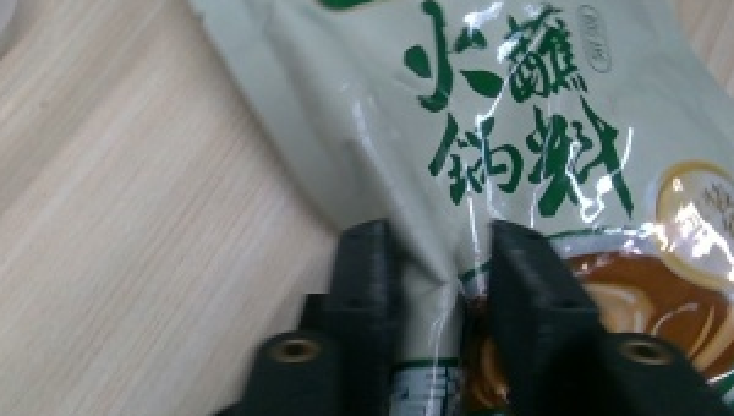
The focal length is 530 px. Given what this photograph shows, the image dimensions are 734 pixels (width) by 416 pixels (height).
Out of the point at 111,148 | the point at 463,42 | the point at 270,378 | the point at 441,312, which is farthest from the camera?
the point at 111,148

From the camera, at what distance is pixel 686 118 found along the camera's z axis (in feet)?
0.36

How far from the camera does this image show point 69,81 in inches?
5.45

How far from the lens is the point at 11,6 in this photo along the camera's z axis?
0.444 ft

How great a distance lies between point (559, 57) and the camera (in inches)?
4.21

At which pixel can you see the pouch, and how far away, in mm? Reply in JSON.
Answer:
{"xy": [534, 126], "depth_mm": 99}

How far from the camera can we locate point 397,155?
0.10 m

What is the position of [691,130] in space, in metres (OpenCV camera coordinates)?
(0.066, -0.016, 0.105)

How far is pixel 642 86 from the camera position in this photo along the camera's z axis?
0.11 metres

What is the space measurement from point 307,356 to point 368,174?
3.8 cm

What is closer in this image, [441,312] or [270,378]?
[270,378]

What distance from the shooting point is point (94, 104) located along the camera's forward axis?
0.444 feet

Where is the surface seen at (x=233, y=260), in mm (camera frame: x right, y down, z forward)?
(-29, 12, 117)

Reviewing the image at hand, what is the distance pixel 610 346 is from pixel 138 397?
88mm

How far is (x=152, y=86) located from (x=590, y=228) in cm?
10.9

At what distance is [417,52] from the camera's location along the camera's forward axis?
0.10 metres

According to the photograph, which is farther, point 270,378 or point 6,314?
point 6,314

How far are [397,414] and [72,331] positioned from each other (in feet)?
0.24
